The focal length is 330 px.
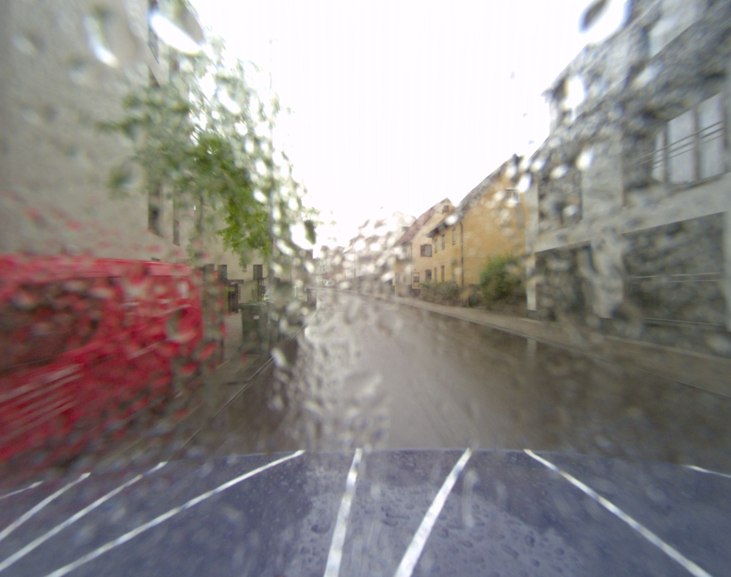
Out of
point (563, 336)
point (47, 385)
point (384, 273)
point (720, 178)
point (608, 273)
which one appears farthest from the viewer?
point (384, 273)

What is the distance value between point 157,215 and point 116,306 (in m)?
11.8

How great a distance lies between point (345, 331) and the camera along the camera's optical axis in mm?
11327

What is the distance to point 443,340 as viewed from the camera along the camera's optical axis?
9.39 m

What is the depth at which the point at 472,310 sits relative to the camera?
18.4 m

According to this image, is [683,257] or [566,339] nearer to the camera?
[683,257]

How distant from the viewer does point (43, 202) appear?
20.4 feet

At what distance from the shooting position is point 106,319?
2.89 meters

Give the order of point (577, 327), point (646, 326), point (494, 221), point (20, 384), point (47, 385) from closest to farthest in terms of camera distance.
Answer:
point (20, 384)
point (47, 385)
point (646, 326)
point (577, 327)
point (494, 221)

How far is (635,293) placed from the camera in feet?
27.0

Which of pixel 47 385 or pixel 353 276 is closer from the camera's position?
pixel 47 385

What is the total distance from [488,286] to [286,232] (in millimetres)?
10105

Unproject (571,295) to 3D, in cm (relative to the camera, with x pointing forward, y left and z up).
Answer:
(1122, -700, -24)

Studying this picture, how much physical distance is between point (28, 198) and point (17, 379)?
19.7 ft

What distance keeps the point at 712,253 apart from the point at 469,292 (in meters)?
13.9

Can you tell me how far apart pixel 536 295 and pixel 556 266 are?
1.28m

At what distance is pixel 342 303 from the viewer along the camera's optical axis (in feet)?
86.3

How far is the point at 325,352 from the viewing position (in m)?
7.93

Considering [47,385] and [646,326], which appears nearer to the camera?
[47,385]

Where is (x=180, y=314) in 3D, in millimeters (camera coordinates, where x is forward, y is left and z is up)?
(4049, 2293, -326)

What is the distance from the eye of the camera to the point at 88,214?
7764 mm

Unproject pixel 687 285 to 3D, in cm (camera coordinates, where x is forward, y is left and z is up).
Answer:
(704, -683, 6)

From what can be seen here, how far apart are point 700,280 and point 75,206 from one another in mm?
13464
